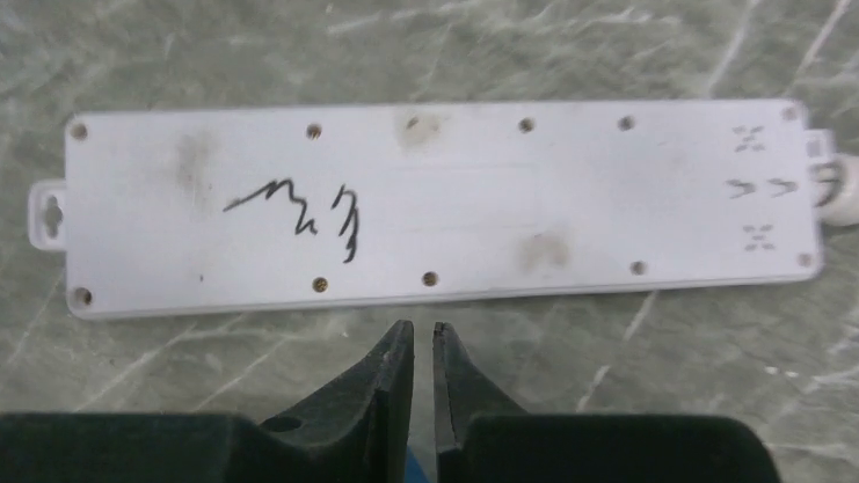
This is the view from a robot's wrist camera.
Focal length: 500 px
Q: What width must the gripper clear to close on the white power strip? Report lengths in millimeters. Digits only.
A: 76
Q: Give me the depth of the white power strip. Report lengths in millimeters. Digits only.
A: 191
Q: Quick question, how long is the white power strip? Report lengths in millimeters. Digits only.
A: 314
